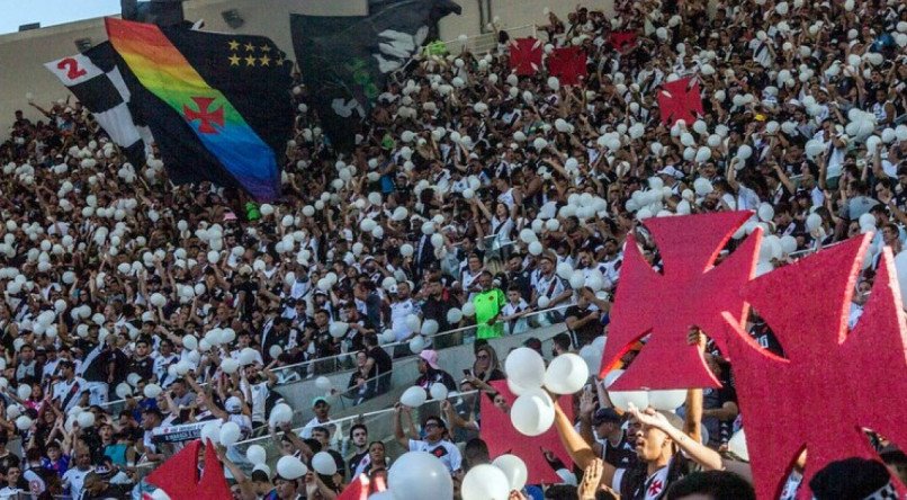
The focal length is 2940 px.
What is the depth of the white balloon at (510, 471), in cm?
1010.2
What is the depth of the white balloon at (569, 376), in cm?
1097.3
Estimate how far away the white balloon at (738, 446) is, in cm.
952.3
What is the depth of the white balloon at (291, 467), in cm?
1573.4
